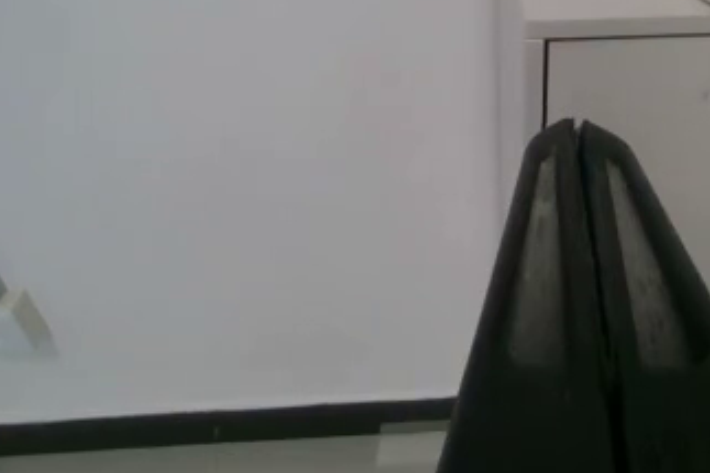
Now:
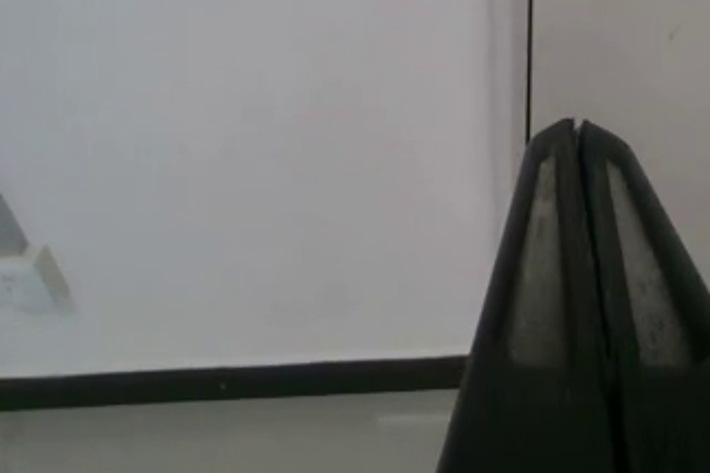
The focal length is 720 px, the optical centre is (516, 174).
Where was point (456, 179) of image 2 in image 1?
[460, 219]
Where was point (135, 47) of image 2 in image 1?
[113, 85]
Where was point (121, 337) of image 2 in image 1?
[107, 382]
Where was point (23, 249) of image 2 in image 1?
[0, 296]
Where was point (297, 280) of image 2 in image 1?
[292, 323]
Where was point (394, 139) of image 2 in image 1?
[394, 178]
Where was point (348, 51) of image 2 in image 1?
[343, 87]
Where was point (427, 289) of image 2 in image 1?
[430, 330]
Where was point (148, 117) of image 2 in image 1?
[129, 158]
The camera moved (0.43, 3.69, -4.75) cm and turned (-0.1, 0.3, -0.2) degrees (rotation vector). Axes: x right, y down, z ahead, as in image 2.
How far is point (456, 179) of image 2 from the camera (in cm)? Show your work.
Same point in image 1: (460, 219)
Lens distortion: small
Corrected for the turn = (460, 219) rotated by (0.1, -0.3, 0.2) degrees = (456, 218)
Shift in y = 218 - 179 = 39 px
Pixels from centre = 218 - 174 = 44 px
Depth = (focal length * move down - pixels from centre * move ahead) / shift = (720 * 3.69 - 44 * (-4.75)) / 39 = (2656.8 - (-209)) / 39 = 2865.8 / 39 = 73.5 cm
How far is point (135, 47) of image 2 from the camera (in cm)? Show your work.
Same point in image 1: (113, 85)
Lens distortion: small
Corrected for the turn = (113, 85) rotated by (0.1, -0.3, 0.2) degrees = (108, 82)
Shift in y = 82 - 47 = 35 px
Pixels from centre = 82 - 174 = -92 px
Depth = (focal length * move down - pixels from centre * move ahead) / shift = (720 * 3.69 - (-92) * (-4.75)) / 35 = (2656.8 - 437) / 35 = 2219.8 / 35 = 63.4 cm
